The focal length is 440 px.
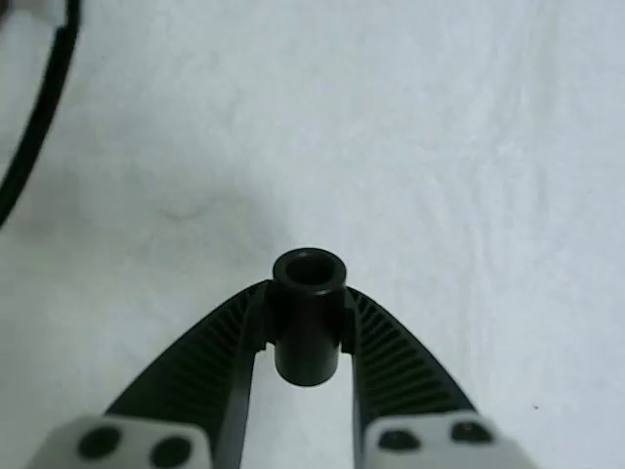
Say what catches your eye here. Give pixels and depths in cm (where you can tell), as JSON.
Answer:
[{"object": "black sleeve", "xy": [309, 338], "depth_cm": 12.0}, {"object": "black cable", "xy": [39, 107]}]

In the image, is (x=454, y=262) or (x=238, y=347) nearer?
(x=238, y=347)

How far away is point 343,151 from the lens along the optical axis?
0.513 ft

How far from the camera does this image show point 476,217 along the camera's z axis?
15.9 cm

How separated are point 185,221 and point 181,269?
0.017 metres

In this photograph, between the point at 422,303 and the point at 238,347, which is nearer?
the point at 238,347

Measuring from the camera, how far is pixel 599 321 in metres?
0.163

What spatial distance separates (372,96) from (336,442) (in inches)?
5.05

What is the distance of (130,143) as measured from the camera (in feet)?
0.509

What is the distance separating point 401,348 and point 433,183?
7.4 centimetres

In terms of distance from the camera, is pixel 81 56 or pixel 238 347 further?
pixel 81 56

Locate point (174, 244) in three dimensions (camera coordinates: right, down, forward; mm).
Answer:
(-54, 4, 159)

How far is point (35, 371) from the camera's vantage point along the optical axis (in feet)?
0.533

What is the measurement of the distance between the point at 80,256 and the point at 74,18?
8.3 centimetres

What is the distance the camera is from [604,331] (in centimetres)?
16.3

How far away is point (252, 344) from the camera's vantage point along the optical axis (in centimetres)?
11.1

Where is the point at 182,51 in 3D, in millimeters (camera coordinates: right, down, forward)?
(-48, -63, 152)

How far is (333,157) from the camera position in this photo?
0.156 m
